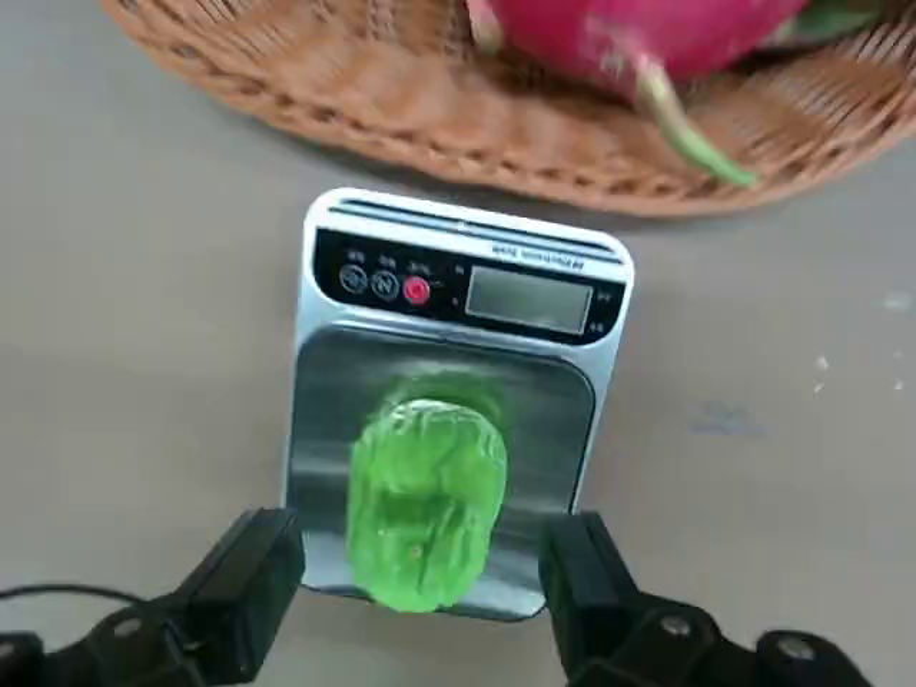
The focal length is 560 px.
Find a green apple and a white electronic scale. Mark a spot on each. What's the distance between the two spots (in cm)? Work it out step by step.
Green apple: at (425, 501), depth ≈ 19.3 cm
White electronic scale: at (467, 288), depth ≈ 24.9 cm
Difference across the image ≈ 8.2 cm
Depth difference = 24.9 − 19.3 = 5.6 cm
Straight-line distance = √(difference across the image² + depth difference²) = √(8.2² + 5.6²) = 9.9 cm
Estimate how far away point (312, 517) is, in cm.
27.8
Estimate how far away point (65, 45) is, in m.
0.243
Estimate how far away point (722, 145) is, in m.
0.202
